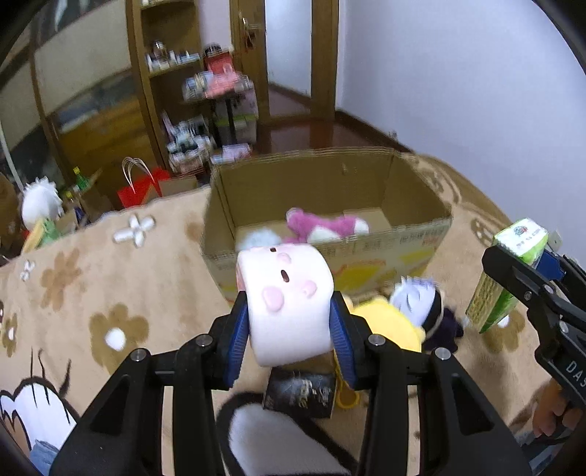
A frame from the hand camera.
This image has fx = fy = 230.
Find the depth of the pink swiss-roll plush at (289, 303). (in metres)
Answer:
About 0.11 meters.
Which is the more faraway one, point (473, 275) or point (199, 135)?
Answer:
My answer is point (199, 135).
Which is nearer to us in this shot, point (310, 401) or point (459, 147)?
Answer:
Point (310, 401) is closer.
Is point (296, 148) or point (469, 152) the nearer one?
Answer:
point (469, 152)
